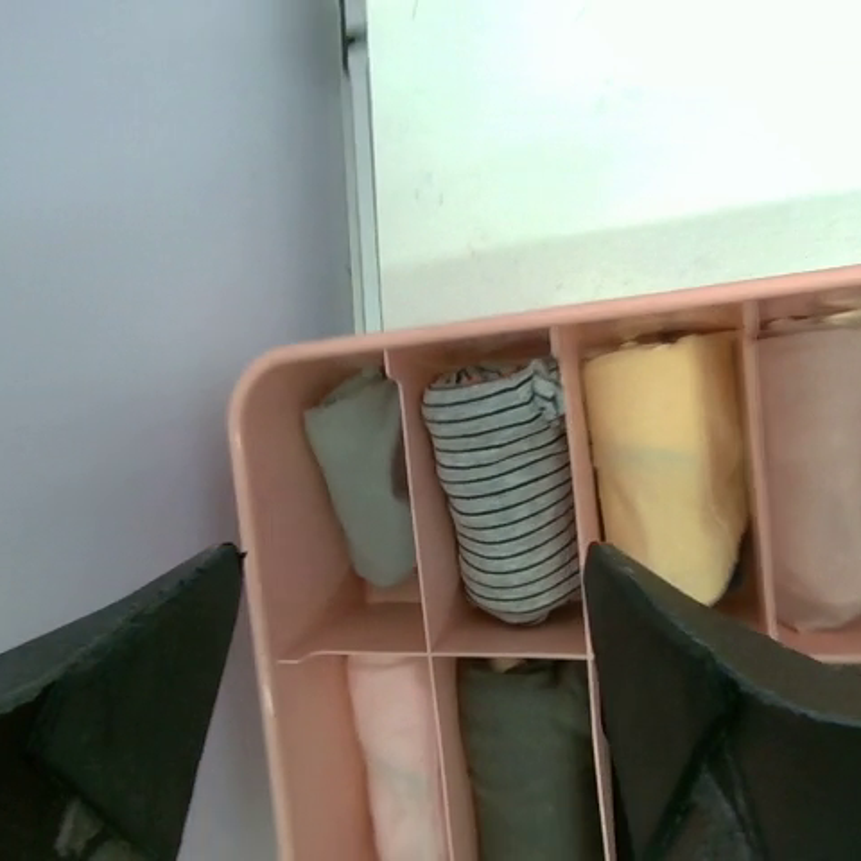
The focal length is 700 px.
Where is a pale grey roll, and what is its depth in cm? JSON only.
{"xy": [356, 426], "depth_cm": 27.6}
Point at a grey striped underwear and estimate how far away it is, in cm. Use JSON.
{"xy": [495, 420], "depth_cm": 23.9}
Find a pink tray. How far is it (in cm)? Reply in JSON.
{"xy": [316, 614], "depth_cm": 27.9}
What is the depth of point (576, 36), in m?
0.287
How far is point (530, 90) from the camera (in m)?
0.295
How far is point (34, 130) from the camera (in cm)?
17.9
